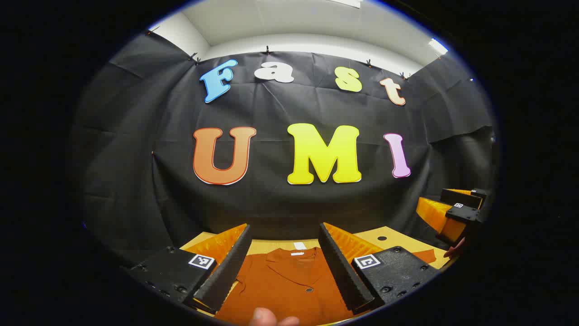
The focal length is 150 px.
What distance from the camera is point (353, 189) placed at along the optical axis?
595 millimetres

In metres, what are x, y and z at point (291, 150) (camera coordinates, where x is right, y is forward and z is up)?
(0.012, 0.601, 0.077)

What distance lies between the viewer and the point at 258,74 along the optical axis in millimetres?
644

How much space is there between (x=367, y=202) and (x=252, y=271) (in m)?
0.595

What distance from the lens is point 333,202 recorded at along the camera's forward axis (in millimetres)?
594

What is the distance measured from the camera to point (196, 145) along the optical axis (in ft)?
1.927

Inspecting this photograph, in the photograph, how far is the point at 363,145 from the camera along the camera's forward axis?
2.014ft

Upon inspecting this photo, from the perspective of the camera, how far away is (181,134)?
581 millimetres

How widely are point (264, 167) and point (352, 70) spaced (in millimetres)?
891

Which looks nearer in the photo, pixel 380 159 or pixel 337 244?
pixel 337 244

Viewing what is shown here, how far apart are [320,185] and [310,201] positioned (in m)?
0.085

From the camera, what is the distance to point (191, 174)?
1.866 ft

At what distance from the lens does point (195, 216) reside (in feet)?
1.925

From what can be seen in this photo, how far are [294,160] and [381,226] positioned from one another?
25.72 inches

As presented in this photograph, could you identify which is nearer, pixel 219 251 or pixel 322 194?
pixel 219 251

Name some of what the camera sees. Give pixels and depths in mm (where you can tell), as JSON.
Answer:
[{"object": "tabletop", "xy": [389, 237], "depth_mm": 502}, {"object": "shirt", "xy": [285, 285]}]

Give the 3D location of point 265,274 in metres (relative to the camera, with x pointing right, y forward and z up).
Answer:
(-0.069, 0.315, -0.370)

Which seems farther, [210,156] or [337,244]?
[210,156]
